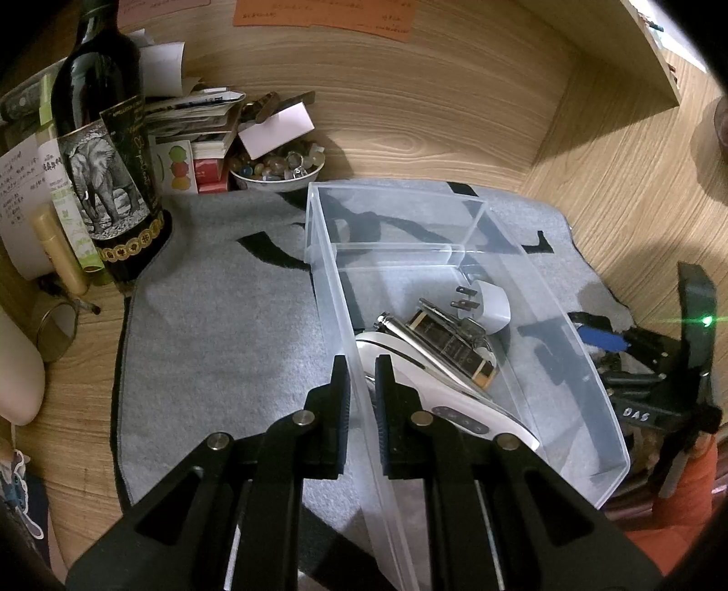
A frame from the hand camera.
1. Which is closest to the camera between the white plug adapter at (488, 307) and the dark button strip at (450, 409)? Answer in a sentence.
The dark button strip is nearer the lens.
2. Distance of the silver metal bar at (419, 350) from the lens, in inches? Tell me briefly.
Maybe 6.7 in.
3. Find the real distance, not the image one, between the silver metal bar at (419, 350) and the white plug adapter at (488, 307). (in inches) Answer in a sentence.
They're about 2.7 in apart.
